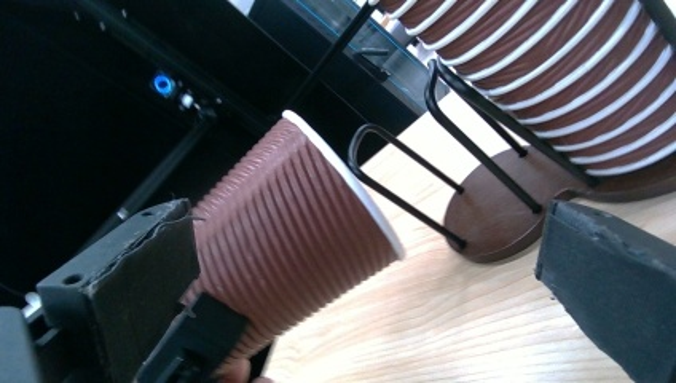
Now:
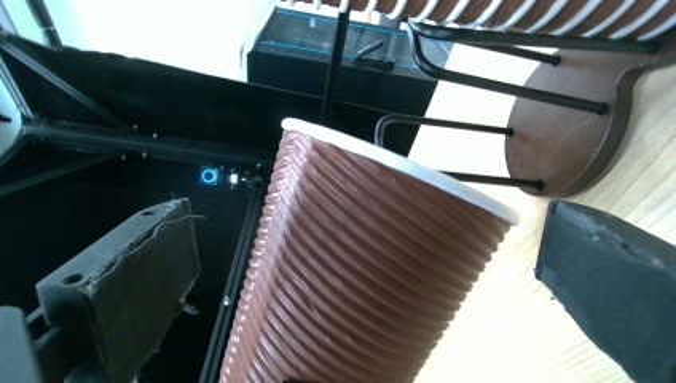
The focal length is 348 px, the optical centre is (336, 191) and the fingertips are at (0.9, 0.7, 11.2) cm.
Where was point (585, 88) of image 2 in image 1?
[533, 186]
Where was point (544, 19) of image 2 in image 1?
[536, 120]
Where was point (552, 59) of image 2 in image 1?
[520, 150]
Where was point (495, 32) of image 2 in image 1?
[495, 107]
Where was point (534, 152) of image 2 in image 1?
[471, 216]
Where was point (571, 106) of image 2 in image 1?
[517, 194]
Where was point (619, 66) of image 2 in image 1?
[564, 183]
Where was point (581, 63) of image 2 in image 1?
[539, 165]
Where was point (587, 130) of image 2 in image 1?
[519, 219]
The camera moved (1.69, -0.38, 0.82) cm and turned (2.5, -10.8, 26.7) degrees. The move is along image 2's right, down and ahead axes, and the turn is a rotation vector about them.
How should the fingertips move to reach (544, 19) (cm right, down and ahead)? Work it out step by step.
In image 1: (536, 120)
Lens distortion: small
With the camera's turn undone = (536, 120) rotated by (-2.5, 10.8, -26.7) degrees = (569, 20)
Parallax in x = 569 - 544 = 25 px
Pixels from centre = 569 - 336 = 233 px
Depth = (focal length * move right - pixels from centre * move ahead) / parallax = (348 * 1.69 - 233 * 0.82) / 25 = (588.12 - 191.06) / 25 = 397.06 / 25 = 15.9 cm
Right of the camera = (x - centre x) * depth / focal length = (544 - 336) * 15.9 / 348 = 9.5 cm
Down from the camera = (y - centre y) * depth / focal length = (19 - 191) * 15.9 / 348 = -7.9 cm
From the fingertips = (right, down, depth) - fingertips = (9.5, -7.9, 15.9) - (0.9, 0.7, 11.2) = (8.6, -8.6, 4.7) cm
Between the fingers? no
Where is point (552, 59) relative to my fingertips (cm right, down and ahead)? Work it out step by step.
In image 1: (520, 150)
Lens distortion: small
With the camera's turn undone = (520, 150) rotated by (-2.5, 10.8, -26.7) degrees = (568, 58)
Parallax in x = 568 - 552 = 16 px
Pixels from centre = 568 - 336 = 232 px
Depth = (focal length * move right - pixels from centre * move ahead) / parallax = (348 * 1.69 - 232 * 0.82) / 16 = (588.12 - 190.24) / 16 = 397.88 / 16 = 24.9 cm
Right of the camera: about 15.6 cm
Down from the camera: about -9.5 cm
From the fingertips = (right, down, depth) - fingertips = (15.6, -9.5, 24.9) - (0.9, 0.7, 11.2) = (14.7, -10.2, 13.7) cm
Between the fingers? no
